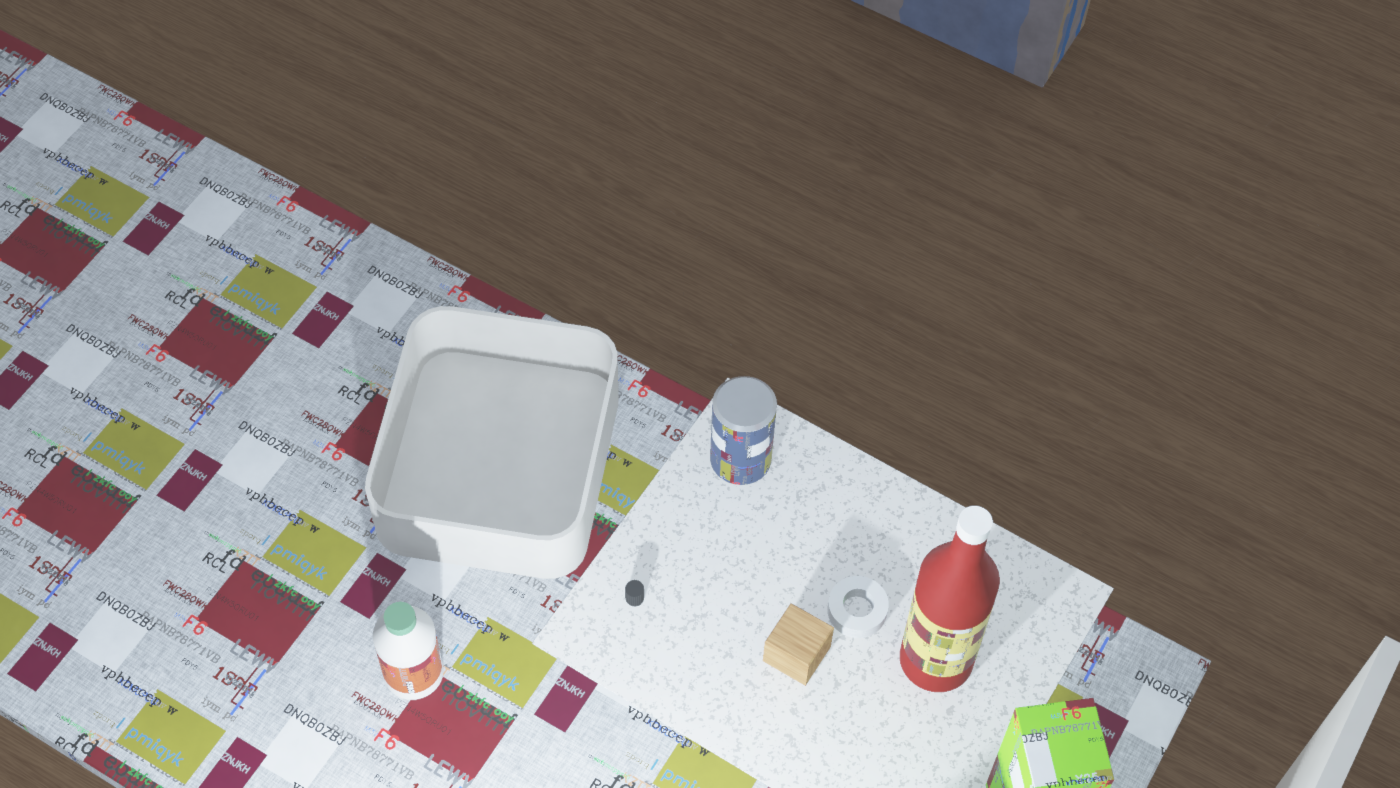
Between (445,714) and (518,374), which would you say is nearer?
(445,714)

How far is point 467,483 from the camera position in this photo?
2199 mm

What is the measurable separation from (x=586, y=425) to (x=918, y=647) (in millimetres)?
452

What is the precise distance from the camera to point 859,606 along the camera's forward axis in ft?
7.01

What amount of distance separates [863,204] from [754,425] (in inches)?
56.71

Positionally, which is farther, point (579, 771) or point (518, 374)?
point (518, 374)

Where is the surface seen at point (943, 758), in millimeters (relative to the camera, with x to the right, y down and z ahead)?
(241, 361, 2052)

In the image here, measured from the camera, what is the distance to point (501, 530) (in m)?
2.08

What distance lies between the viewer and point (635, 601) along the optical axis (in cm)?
212.0

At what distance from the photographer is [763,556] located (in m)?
2.16

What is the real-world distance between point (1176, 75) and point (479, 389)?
183.5 centimetres

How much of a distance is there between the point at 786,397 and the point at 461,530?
126.8cm

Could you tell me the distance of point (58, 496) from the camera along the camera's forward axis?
7.172 ft

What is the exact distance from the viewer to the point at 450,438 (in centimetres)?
222.7

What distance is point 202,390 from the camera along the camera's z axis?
7.401 ft

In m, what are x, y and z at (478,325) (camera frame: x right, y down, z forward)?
(-0.238, -0.074, 2.228)

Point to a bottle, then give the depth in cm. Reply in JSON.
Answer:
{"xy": [951, 607], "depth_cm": 192.6}

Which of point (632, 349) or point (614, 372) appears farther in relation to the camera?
point (632, 349)

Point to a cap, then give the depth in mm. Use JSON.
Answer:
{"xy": [634, 593], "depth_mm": 2113}
